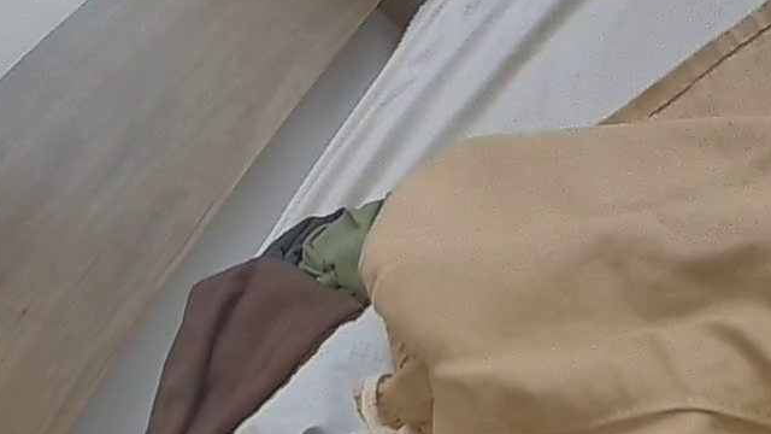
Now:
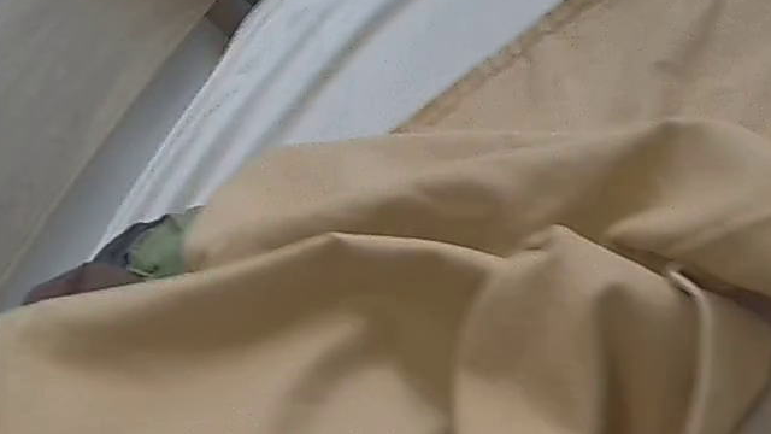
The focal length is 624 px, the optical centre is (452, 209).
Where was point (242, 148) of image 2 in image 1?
[422, 140]
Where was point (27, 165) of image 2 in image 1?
[199, 156]
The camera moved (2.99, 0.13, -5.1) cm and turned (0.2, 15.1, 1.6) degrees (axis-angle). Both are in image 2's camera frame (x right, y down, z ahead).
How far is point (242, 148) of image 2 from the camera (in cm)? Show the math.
Same point in image 1: (422, 140)
Lens distortion: small
Corrected for the turn = (422, 140) rotated by (-0.2, -15.1, -1.6) degrees = (249, 142)
Parallax in x = 249 - 242 = 7 px, too small to triangulate
Estimated depth ≈ 59.5 cm
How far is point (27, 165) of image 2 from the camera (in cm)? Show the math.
Same point in image 1: (199, 156)
Lens distortion: too large to triangulate
Estimated depth ≈ 85.8 cm
